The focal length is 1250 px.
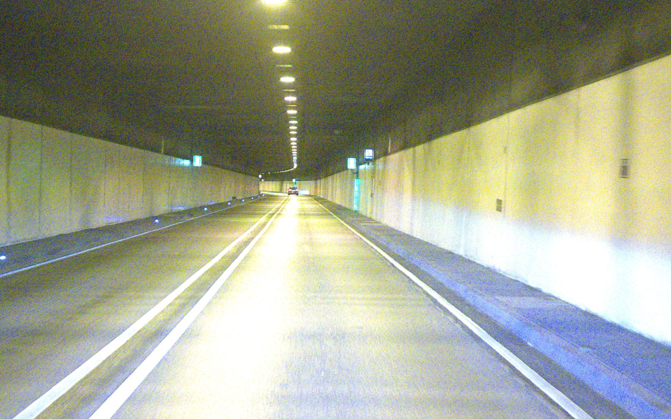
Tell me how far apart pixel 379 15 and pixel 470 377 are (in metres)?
15.5

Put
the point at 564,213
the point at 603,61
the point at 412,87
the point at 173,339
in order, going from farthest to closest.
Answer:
1. the point at 412,87
2. the point at 564,213
3. the point at 603,61
4. the point at 173,339

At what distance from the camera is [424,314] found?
14793 mm

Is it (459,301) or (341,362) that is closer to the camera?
(341,362)

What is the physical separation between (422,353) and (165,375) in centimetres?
262

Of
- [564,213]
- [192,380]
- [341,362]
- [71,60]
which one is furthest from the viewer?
[71,60]

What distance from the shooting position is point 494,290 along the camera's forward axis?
1686 centimetres

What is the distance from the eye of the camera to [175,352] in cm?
1134

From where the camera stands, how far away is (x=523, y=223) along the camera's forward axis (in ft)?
63.4

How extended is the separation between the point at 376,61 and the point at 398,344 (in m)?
22.5

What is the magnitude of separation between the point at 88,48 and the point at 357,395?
23861 millimetres

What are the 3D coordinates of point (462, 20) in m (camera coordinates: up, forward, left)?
(3.81, 25.18, -2.57)

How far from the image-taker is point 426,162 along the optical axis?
36.3 meters

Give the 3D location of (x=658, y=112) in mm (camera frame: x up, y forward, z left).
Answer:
(928, 11925, -3094)

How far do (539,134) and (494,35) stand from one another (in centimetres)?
569

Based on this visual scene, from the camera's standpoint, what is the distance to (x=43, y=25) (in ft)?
87.4

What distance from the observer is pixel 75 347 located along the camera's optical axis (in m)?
11.7

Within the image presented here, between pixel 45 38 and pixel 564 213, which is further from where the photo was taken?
pixel 45 38

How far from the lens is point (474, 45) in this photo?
26.5 meters

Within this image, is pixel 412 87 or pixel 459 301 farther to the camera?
pixel 412 87

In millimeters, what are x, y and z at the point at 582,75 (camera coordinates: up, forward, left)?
(1660, 15516, -3074)

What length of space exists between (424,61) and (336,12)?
966 cm

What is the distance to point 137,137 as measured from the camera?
44421 mm
